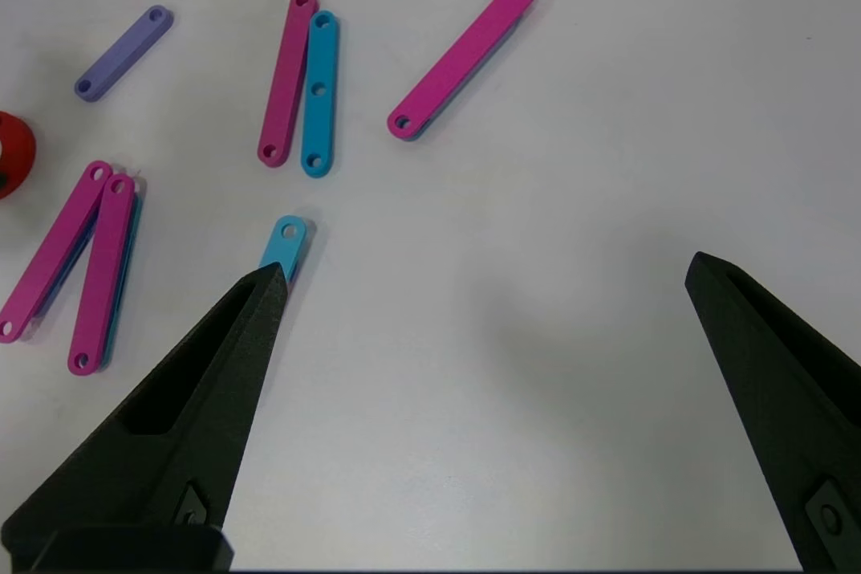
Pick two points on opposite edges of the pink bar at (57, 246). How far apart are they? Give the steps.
Physical size ≈ 12.8 cm
Edges: (0, 342), (107, 164)
Size in the image = √((107 − 0)² + (342 − 164)²) = 208 px
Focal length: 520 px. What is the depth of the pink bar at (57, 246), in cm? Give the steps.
Depth = focal length × physical size / size in the image = 520 × 12.8 / 208 = 32.0 cm
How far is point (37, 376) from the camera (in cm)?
32.5
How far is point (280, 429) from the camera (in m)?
0.29
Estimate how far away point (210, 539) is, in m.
0.06
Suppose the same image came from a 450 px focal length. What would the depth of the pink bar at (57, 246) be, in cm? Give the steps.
Depth = focal length × physical size / size in the image = 450 × 12.8 / 208 = 27.7 cm
